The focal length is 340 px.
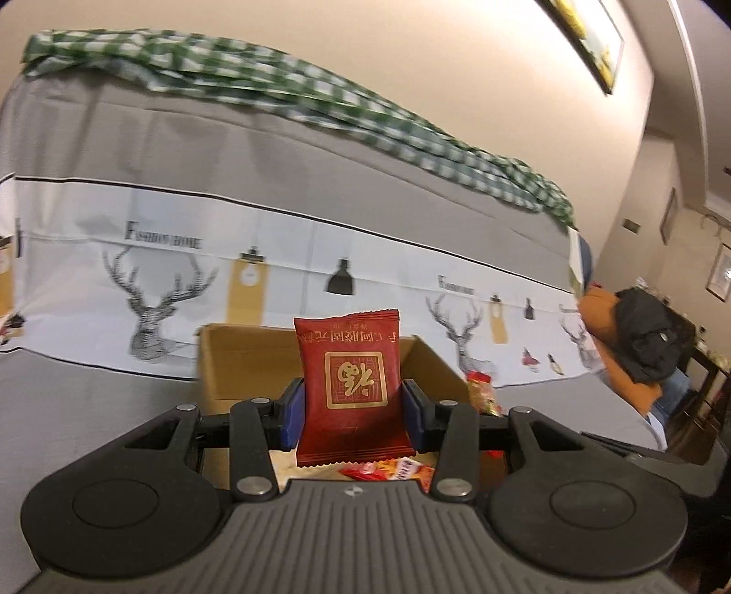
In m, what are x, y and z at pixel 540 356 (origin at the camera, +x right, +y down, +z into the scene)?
(0.532, 0.148, 0.869)

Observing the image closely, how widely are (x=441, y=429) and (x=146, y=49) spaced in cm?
60.8

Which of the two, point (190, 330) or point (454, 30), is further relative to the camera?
point (454, 30)

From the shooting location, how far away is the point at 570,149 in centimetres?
112.0

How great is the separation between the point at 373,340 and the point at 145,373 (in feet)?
1.160

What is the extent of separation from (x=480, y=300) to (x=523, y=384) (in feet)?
0.775

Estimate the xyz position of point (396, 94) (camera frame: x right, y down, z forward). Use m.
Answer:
(0.102, -0.530, 0.730)

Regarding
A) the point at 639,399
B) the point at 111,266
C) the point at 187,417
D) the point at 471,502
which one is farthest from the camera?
the point at 639,399

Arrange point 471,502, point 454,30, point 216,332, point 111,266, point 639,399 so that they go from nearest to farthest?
point 471,502
point 216,332
point 111,266
point 454,30
point 639,399

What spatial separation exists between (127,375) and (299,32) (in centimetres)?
74.8

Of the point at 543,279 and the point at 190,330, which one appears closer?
the point at 190,330

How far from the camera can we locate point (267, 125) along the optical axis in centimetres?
49.8

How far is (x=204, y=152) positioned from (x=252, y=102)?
0.378 feet

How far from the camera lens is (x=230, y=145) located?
477mm

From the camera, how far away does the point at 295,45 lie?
0.581 meters

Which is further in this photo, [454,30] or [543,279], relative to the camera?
[543,279]

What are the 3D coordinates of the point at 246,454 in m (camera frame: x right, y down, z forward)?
(-0.025, 0.034, 0.070)

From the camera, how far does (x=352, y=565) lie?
41mm

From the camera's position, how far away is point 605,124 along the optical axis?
1.177 meters

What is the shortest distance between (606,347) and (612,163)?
110.8 cm

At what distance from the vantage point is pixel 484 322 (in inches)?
31.59

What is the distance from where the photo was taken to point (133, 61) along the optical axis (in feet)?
1.081

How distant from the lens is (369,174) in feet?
2.034
